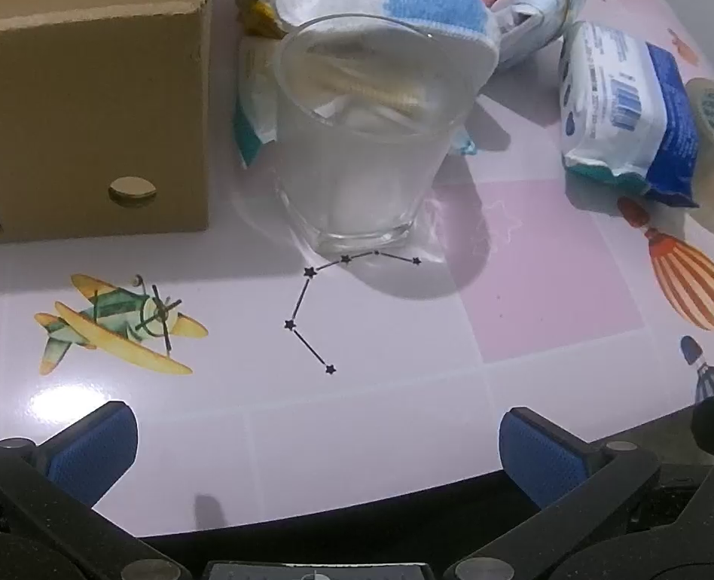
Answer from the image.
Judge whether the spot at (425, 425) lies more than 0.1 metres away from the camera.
Yes.
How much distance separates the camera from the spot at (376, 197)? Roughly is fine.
~0.21 metres.
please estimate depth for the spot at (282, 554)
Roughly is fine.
~0.18 metres.
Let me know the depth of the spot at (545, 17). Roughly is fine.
~0.27 metres.
